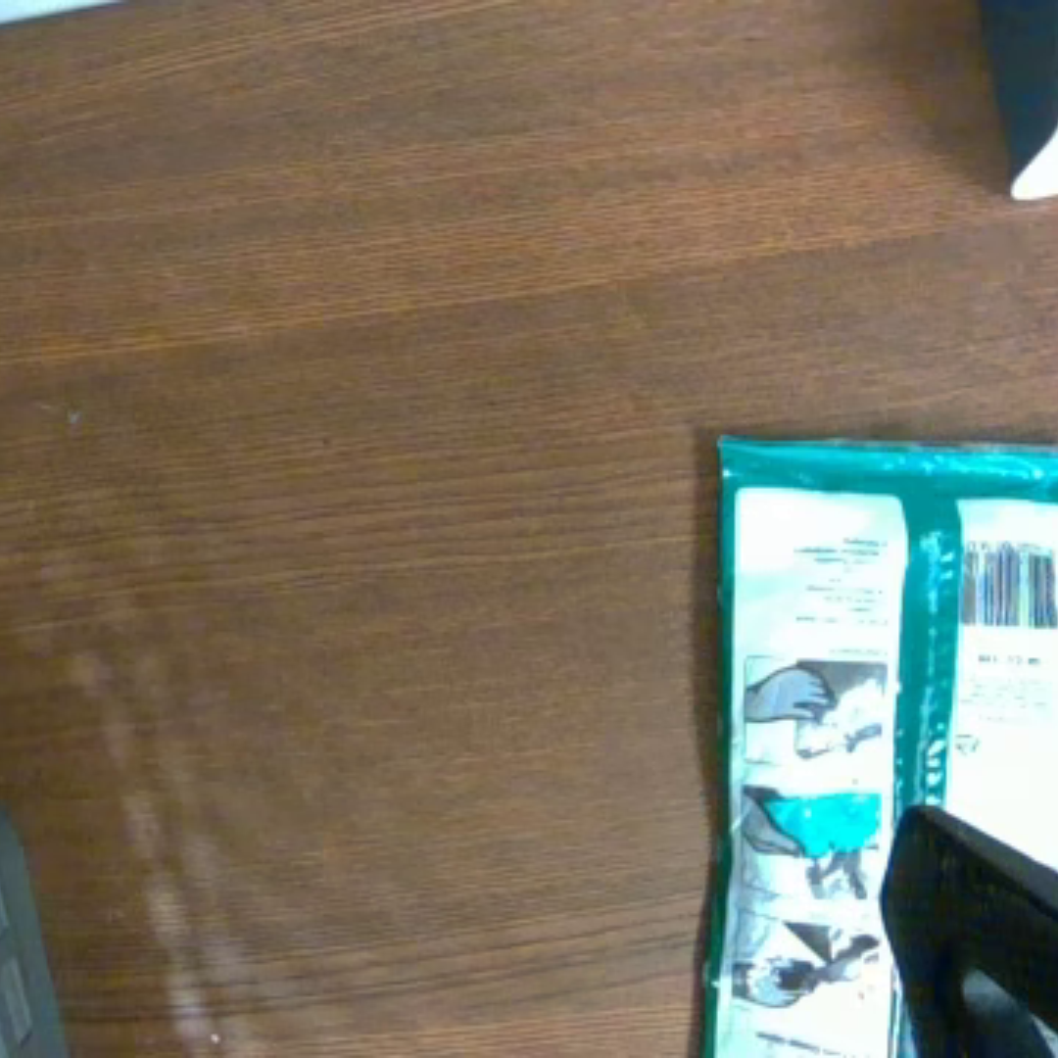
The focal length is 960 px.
Question: Is the breadth of the barcode located at [1009, 592] smaller than 0.6 inches?
Answer: No

